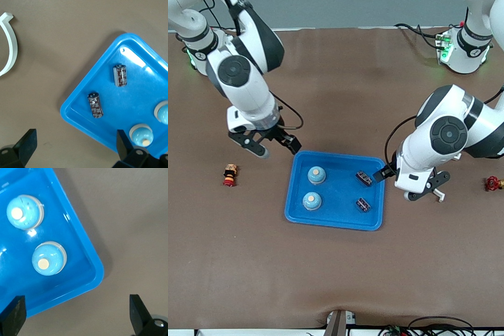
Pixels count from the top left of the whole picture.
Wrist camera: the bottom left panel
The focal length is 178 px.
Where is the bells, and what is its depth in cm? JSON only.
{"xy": [48, 258], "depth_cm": 31.3}
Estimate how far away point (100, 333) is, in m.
0.372
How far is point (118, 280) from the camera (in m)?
0.349
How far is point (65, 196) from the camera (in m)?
0.301
